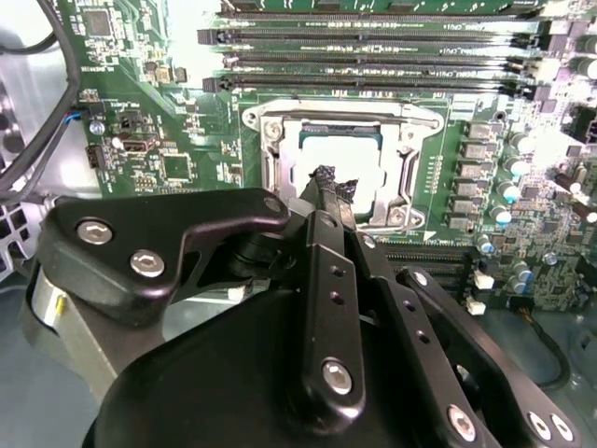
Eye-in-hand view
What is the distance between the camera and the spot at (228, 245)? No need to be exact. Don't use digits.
Four inches.
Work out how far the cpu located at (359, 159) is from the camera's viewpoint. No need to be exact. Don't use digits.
Eight inches.
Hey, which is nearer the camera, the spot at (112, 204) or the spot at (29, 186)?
The spot at (112, 204).
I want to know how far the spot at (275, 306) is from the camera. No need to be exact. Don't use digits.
Three inches.
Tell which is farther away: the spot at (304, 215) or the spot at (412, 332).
The spot at (304, 215).
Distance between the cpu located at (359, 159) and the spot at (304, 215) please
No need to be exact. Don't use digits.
Three inches.
